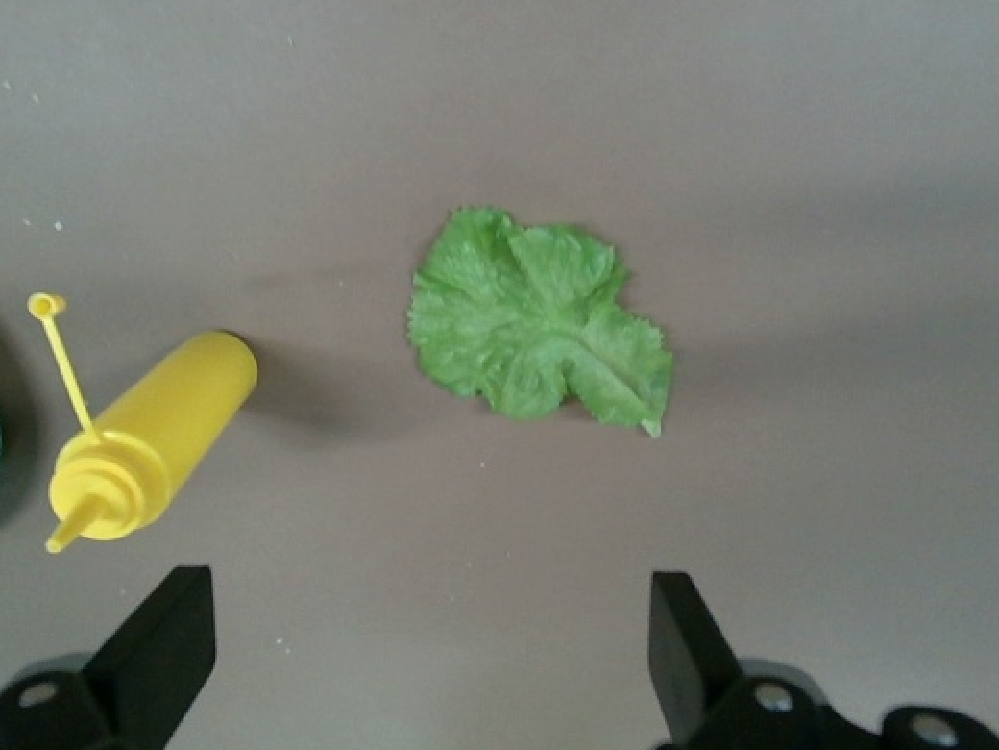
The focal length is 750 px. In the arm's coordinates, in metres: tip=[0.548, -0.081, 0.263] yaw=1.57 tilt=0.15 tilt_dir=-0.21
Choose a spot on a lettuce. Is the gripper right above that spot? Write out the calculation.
Lettuce: pixel (515, 322)
Spot straight below the gripper: (478, 303)
Offset right in the image ~ 0.021 m
Offset up in the image ~ -0.010 m
Image right, in the arm's axes = (cos(yaw), sin(yaw)) = (cos(1.57), sin(1.57)) = (0.001, 1.000)
Image up, in the arm's axes = (-sin(yaw), cos(yaw)) = (-1.000, 0.001)
Move = offset right * image right + offset up * image up = 0.021 * (0.001, 1.000) + (-0.010) * (-1.000, 0.001) = (0.010, 0.021) m
Target = tip + move = (0.548, -0.081) + (0.010, 0.021) = (0.558, -0.060) m
Distance to move = sqrt(0.010**2 + 0.021**2) = 0.023 m
Lined up (within 0.02 m)? 0.023 >= 0.02, so no
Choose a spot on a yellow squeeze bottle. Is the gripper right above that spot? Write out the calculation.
Yellow squeeze bottle: pixel (123, 468)
Spot straight below the gripper: (478, 303)
Offset right in the image ~ -0.135 m
Offset up in the image ~ -0.031 m
Image right, in the arm's axes = (cos(yaw), sin(yaw)) = (cos(1.57), sin(1.57)) = (0.001, 1.000)
Image up, in the arm's axes = (-sin(yaw), cos(yaw)) = (-1.000, 0.001)
Move = offset right * image right + offset up * image up = -0.135 * (0.001, 1.000) + (-0.031) * (-1.000, 0.001) = (0.031, -0.135) m
Target = tip + move = (0.548, -0.081) + (0.031, -0.135) = (0.579, -0.216) m
Distance to move = sqrt(0.031**2 + (-0.135)**2) = 0.139 m
Lined up (within 0.02 m)? 0.139 >= 0.02, so no
